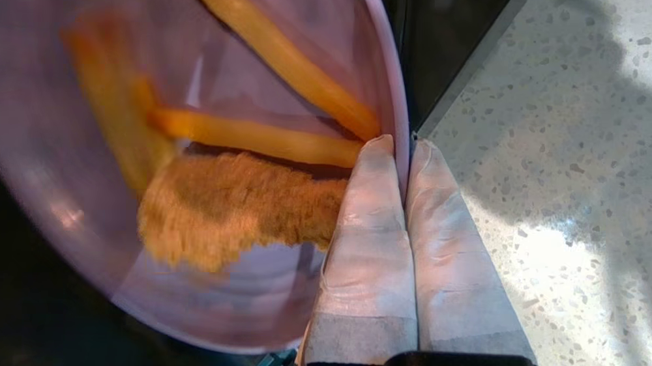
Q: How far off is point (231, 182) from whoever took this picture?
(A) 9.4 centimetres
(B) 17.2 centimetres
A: B
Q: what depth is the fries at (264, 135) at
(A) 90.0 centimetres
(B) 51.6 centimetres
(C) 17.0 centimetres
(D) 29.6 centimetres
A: C
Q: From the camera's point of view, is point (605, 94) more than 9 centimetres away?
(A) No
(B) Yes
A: B
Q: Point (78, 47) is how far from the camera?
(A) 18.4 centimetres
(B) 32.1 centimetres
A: A
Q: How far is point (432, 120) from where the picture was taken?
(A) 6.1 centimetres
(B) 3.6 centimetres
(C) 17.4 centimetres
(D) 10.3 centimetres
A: C
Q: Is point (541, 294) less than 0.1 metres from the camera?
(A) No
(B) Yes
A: A
